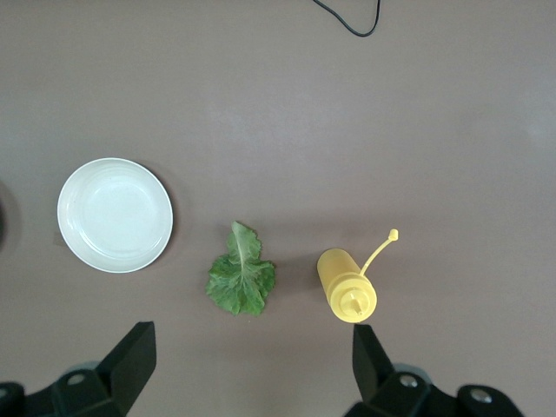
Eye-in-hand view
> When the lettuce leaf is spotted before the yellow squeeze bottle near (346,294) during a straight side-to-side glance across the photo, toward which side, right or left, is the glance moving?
right
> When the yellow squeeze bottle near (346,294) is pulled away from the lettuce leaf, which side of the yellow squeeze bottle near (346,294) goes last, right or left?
left
